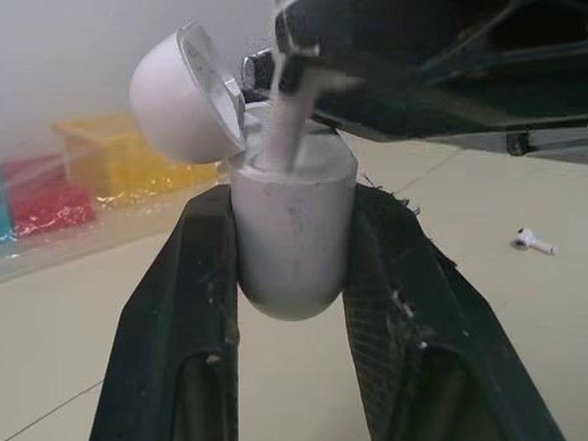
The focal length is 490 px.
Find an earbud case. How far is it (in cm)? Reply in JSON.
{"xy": [292, 233], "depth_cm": 7.5}
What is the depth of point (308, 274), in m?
0.08
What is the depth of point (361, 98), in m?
0.07
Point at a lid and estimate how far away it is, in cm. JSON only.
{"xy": [174, 93], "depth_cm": 7.0}
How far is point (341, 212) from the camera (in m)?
0.08
